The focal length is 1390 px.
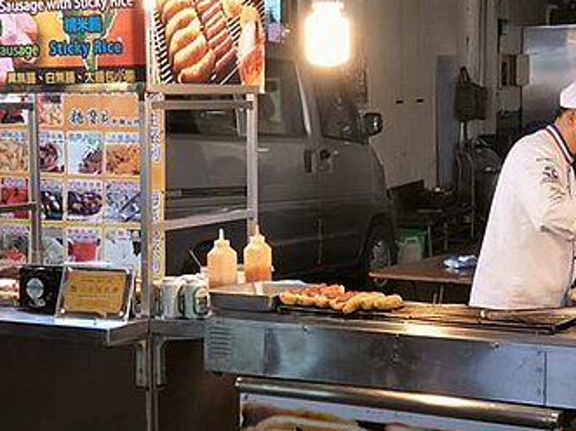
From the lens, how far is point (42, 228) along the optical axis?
5522 mm

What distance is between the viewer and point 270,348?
4.36 metres

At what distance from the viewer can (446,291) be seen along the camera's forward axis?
692 centimetres

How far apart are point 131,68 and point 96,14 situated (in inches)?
9.3

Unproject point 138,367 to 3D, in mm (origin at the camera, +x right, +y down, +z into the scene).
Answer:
(-524, 533, 4845)

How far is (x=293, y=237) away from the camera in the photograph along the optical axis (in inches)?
413

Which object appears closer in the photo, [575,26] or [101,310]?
[101,310]

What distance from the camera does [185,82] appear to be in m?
5.15

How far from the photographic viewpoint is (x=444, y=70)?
52.7ft

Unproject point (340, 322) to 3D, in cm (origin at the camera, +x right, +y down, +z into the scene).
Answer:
(16, 33, 432)

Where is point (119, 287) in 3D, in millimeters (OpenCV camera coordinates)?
(-591, 253, 4852)

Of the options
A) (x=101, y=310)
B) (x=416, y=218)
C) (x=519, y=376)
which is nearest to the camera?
(x=519, y=376)

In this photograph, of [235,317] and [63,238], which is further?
[63,238]

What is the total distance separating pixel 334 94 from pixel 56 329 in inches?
264

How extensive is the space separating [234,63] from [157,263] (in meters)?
0.85

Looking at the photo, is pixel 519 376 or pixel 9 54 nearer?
pixel 519 376

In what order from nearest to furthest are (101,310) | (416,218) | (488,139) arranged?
1. (101,310)
2. (416,218)
3. (488,139)

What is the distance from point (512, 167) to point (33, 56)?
1.84m

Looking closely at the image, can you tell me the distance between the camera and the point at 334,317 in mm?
4389

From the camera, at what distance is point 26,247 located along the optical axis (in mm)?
5590

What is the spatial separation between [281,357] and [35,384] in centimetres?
117

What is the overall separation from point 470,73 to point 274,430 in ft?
42.3

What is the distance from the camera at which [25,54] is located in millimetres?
5120
